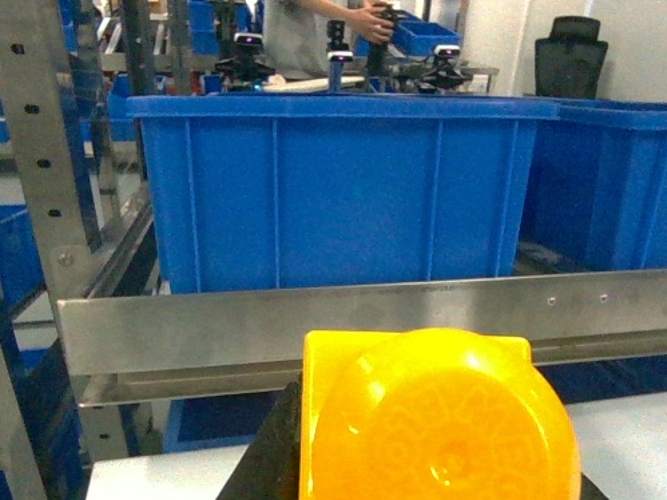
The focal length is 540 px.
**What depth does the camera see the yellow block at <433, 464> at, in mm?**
61 mm

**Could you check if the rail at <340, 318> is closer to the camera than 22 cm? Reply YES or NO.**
NO

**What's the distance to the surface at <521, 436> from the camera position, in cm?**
6.1 cm

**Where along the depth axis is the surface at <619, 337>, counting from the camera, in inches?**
21.8 in

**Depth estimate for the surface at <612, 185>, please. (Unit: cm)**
50.9 cm

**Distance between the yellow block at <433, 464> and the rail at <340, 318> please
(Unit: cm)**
40.8 cm

